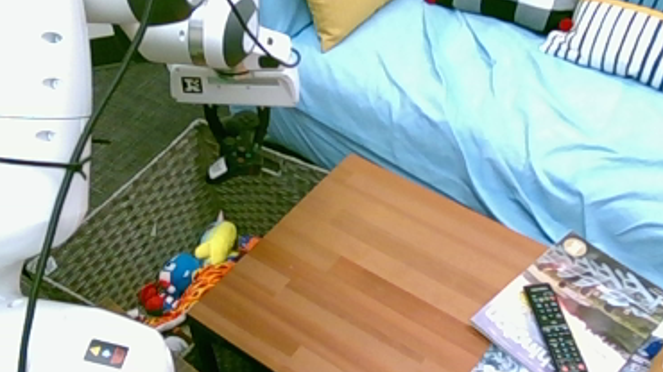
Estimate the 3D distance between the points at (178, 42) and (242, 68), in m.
0.152
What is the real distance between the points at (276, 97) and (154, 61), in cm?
22.4
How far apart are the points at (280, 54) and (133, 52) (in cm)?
22.2
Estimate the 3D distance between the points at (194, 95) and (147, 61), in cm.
17.2
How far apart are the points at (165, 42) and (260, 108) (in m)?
0.248
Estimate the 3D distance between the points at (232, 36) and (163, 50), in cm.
9.4
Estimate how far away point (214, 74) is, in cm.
108.3
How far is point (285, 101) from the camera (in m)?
1.110
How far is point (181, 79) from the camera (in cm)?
109.0
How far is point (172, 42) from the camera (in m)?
0.909
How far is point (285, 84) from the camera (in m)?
1.087
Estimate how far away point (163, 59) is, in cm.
93.4
